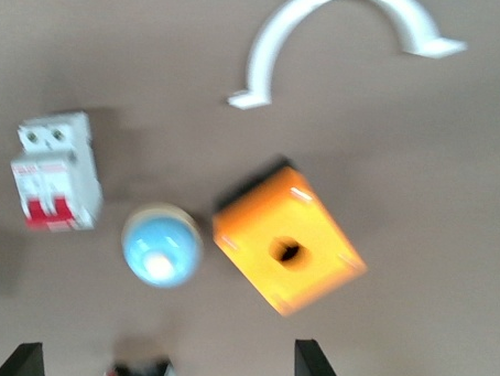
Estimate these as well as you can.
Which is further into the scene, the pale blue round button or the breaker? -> pale blue round button
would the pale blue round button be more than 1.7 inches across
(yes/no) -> Yes.
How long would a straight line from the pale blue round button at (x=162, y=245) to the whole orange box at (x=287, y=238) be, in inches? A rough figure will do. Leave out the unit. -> 4
